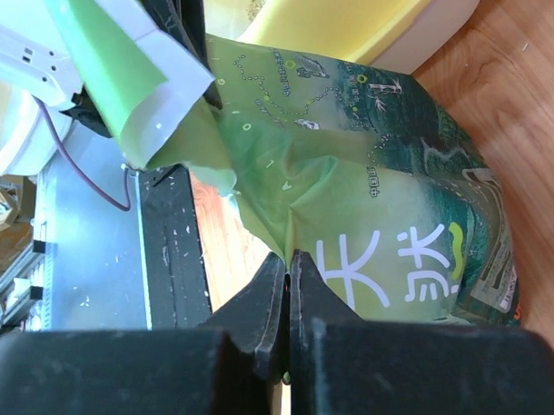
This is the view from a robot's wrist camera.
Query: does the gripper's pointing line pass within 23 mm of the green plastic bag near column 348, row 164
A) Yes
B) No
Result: B
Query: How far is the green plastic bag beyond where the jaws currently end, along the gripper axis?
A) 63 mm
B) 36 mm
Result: B
